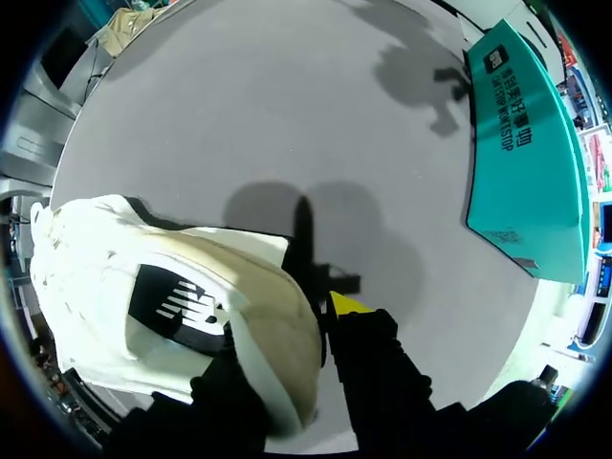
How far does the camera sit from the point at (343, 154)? Approximately 164mm
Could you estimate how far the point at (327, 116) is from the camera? Approximately 165mm
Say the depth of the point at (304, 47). Approximately 167mm
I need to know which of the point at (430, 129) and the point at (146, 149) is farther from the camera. The point at (430, 129)
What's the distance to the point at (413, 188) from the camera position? Approximately 169mm
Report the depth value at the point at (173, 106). Approximately 152mm
